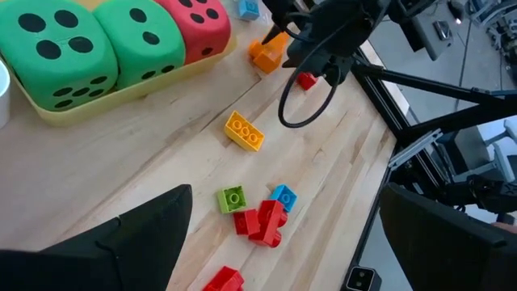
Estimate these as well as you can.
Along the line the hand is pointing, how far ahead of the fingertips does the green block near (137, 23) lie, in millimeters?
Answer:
About 204 mm
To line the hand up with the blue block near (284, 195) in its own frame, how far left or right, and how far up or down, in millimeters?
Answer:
26 mm to the right, 153 mm down
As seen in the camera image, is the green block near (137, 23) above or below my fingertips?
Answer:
Above
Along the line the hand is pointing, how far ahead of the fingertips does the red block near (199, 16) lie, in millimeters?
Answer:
About 257 mm
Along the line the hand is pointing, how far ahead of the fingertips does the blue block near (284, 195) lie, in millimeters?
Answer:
About 263 mm
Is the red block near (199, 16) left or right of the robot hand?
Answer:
Left
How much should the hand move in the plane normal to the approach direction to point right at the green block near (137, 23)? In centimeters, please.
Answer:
14.0 cm to the left, 8.6 cm up
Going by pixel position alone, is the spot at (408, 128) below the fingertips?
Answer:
No
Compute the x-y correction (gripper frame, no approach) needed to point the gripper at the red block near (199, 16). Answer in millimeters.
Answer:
85 mm to the left, 98 mm up
